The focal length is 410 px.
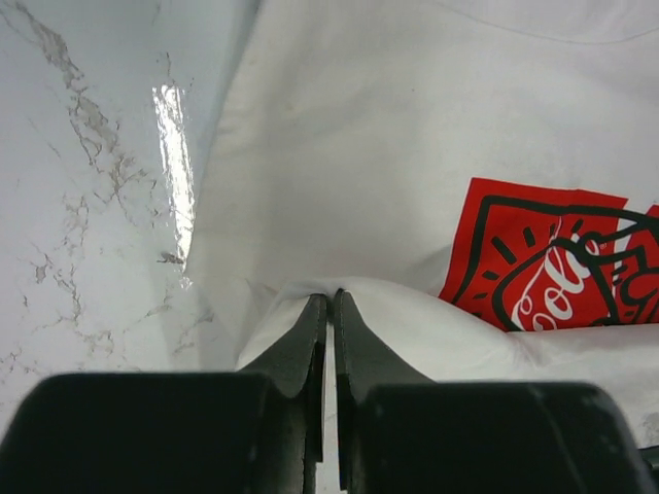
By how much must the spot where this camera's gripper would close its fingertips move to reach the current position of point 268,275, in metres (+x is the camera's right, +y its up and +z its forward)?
(-0.041, 0.002, 0.106)

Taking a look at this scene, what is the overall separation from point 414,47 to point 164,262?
0.185 m

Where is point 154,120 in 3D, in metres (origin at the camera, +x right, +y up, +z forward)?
(-0.091, 0.065, 0.202)

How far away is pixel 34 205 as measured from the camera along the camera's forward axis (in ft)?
0.684

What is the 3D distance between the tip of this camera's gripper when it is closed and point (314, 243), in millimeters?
106

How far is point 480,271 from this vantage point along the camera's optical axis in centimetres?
28.4

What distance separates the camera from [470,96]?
9.07 inches

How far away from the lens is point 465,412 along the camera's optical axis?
3.2 cm

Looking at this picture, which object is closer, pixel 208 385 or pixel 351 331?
pixel 208 385

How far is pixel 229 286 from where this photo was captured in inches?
9.99

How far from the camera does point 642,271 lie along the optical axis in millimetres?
321

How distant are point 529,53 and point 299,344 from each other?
0.222 metres

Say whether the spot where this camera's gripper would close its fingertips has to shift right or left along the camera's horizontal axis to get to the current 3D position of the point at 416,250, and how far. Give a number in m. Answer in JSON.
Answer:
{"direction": "right", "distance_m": 0.056}

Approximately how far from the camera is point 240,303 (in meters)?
0.260

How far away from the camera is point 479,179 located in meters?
0.256

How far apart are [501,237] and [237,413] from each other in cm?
27.5

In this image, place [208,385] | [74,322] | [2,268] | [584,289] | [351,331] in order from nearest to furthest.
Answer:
[208,385], [351,331], [2,268], [74,322], [584,289]

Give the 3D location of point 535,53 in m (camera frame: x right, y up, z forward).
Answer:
(0.114, 0.112, 0.227)

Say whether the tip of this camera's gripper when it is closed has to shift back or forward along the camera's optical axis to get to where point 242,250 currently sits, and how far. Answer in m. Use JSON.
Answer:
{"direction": "forward", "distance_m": 0.095}

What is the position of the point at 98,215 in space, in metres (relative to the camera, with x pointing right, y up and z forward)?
(-0.129, 0.018, 0.218)

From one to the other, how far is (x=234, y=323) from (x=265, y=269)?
0.149ft

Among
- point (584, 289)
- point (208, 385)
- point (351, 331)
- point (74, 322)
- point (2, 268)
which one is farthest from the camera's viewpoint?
point (584, 289)

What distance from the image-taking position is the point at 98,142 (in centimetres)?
20.2

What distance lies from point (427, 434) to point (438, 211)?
24.1 cm

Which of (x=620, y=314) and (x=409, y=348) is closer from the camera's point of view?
(x=409, y=348)

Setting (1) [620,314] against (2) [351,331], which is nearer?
(2) [351,331]

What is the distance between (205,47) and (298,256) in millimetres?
125
